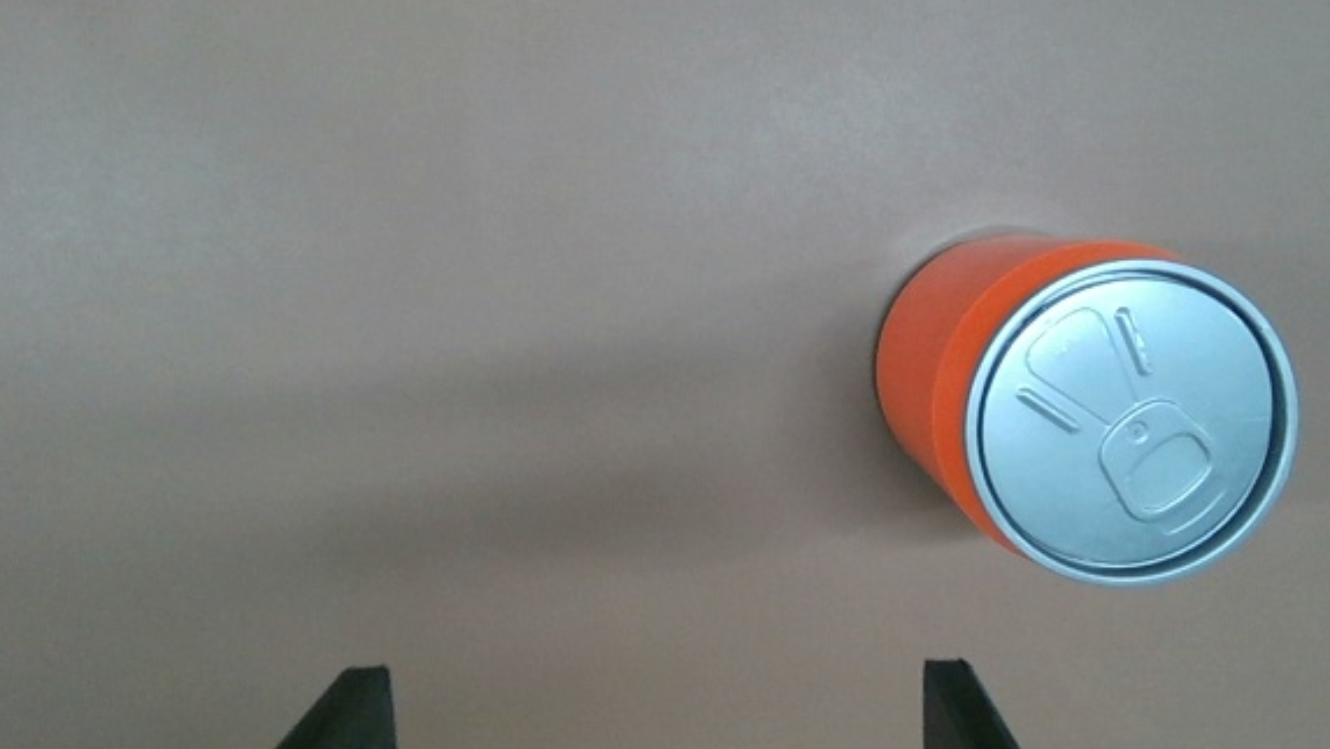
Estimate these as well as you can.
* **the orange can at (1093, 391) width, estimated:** 16.1 cm
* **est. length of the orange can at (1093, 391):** 24.0 cm
